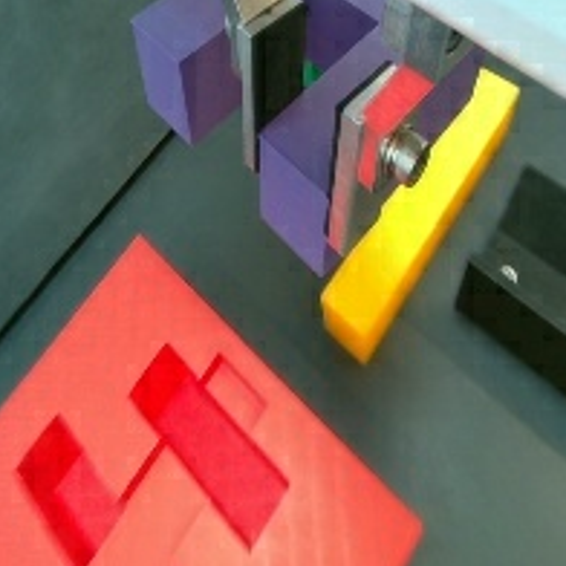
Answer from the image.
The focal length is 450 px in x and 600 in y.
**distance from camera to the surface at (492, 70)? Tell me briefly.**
Its depth is about 40.5 cm.

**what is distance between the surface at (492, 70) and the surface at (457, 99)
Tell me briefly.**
Close to 27.5 cm.

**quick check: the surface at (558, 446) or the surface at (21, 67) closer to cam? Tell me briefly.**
Going with the surface at (558, 446).

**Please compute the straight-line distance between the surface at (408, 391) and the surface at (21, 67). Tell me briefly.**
About 35.2 cm apart.

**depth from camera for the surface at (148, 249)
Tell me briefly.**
The camera is 31.4 cm from the surface at (148, 249).

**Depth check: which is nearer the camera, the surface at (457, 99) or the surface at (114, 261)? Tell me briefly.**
The surface at (457, 99), by the look of it.

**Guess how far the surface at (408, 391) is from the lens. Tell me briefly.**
About 30.9 cm.

